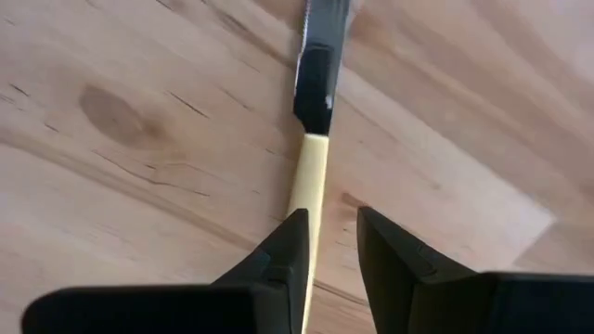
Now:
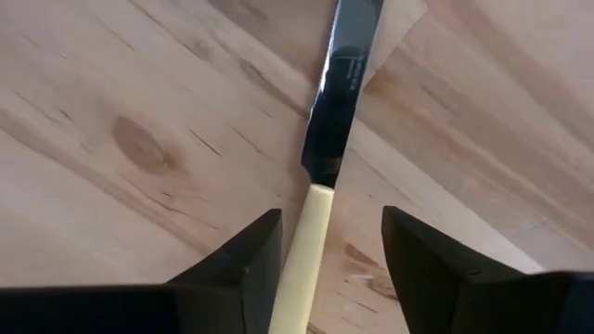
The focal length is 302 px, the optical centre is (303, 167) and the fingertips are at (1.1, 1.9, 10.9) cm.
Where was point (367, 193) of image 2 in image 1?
[358, 139]
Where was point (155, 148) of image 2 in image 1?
[133, 118]
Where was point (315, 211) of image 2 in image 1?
[312, 161]
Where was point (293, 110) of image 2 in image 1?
[279, 62]
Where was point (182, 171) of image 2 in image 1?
[166, 139]
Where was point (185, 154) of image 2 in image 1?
[168, 120]
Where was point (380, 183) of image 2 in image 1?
[371, 128]
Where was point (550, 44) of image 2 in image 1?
out of view
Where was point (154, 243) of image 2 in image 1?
[141, 224]
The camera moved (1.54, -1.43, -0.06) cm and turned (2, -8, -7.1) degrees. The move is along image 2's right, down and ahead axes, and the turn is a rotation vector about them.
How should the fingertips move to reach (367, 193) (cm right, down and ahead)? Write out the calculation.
Same point in image 1: (358, 139)
Lens distortion: small
Corrected for the turn = (358, 139) rotated by (-2, 8, 7.1) degrees = (405, 159)
Shift in x = 405 - 367 = 38 px
Pixels from centre = 405 - 303 = 102 px
Depth = (focal length × move right - pixels from centre × move ahead) / shift = (302 × 1.54 - 102 × (-0.06)) / 38 = (465.08 - (-6.12)) / 38 = 471.2 / 38 = 12.4 cm
Right of the camera = (x - centre x) × depth / focal length = (367 - 303) × 12.4 / 302 = 2.6 cm
Down from the camera = (y - centre y) × depth / focal length = (193 - 167) × 12.4 / 302 = 1.1 cm
Offset = (right, down, depth) - fingertips = (2.6, 1.1, 12.4) - (1.1, 1.9, 10.9) = (1.5, -0.8, 1.5) cm
Between the fingers? no
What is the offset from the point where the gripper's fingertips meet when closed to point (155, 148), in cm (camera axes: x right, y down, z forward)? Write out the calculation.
Same point in image 1: (133, 118)
Lens distortion: small
Corrected for the turn = (133, 118) rotated by (-2, 8, 7.1) degrees = (192, 115)
Shift in x = 192 - 155 = 37 px
Pixels from centre = 192 - 303 = -111 px
Depth = (focal length × move right - pixels from centre × move ahead) / shift = (302 × 1.54 - (-111) × (-0.06)) / 37 = (465.08 - 6.66) / 37 = 458.42 / 37 = 12.4 cm
Right of the camera = (x - centre x) × depth / focal length = (155 - 303) × 12.4 / 302 = -6.1 cm
Down from the camera = (y - centre y) × depth / focal length = (148 - 167) × 12.4 / 302 = -0.8 cm
Offset = (right, down, depth) - fingertips = (-6.1, -0.8, 12.4) - (1.1, 1.9, 10.9) = (-7.2, -2.7, 1.5) cm
Between the fingers? no
